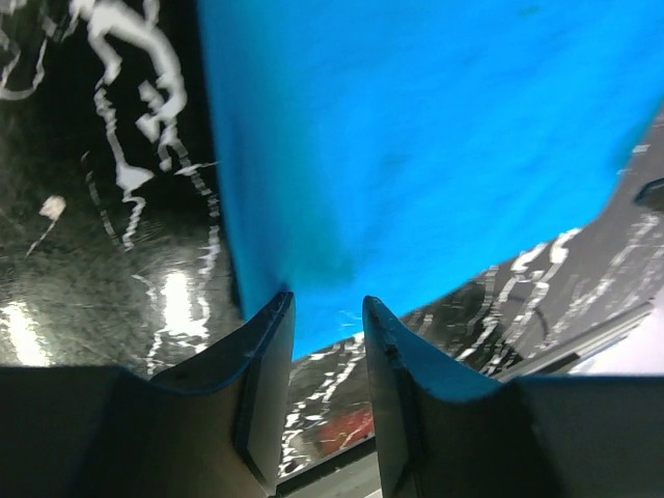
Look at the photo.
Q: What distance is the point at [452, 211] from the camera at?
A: 16 cm.
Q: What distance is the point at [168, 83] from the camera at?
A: 10 cm.
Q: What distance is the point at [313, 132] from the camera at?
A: 11 cm.
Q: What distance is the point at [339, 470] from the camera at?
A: 36 cm.
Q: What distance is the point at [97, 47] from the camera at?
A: 9 cm.
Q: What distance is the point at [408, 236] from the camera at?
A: 16 cm.
